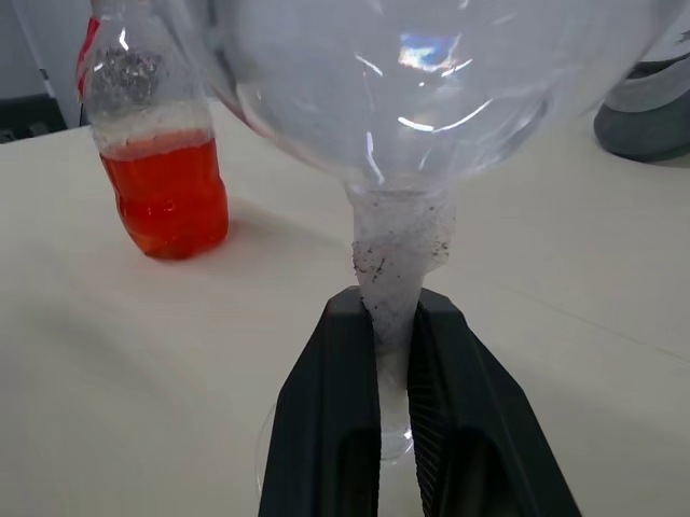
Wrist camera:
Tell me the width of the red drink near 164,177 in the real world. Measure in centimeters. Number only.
6.3

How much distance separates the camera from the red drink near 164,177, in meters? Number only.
0.240

